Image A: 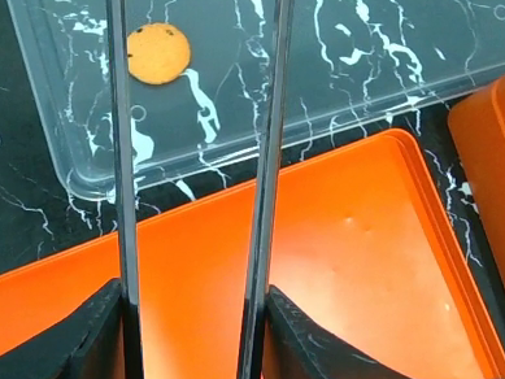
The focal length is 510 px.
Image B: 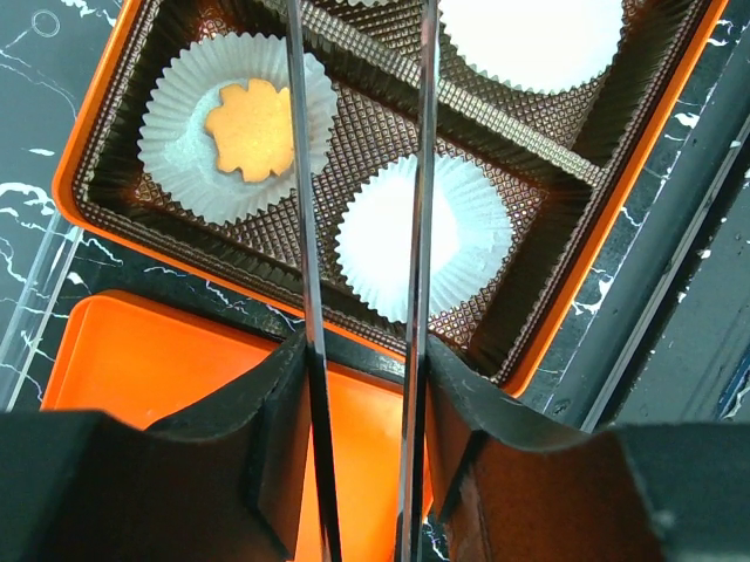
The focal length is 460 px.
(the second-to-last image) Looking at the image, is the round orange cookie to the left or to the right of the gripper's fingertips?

left

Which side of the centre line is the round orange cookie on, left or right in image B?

left

